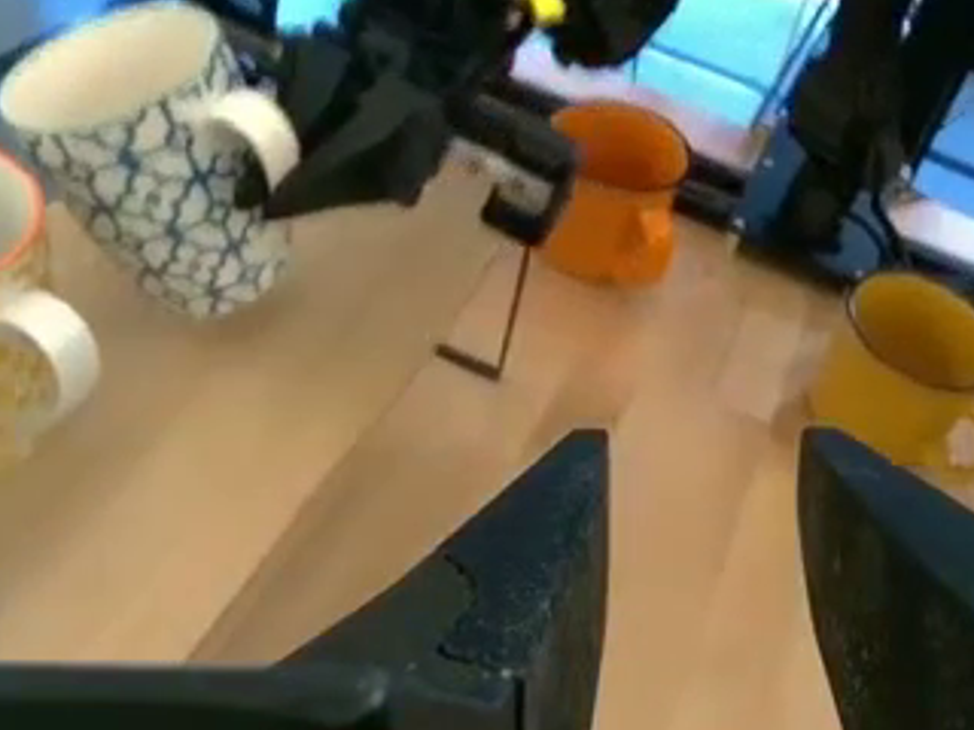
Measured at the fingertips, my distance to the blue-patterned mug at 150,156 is 30.6 cm.
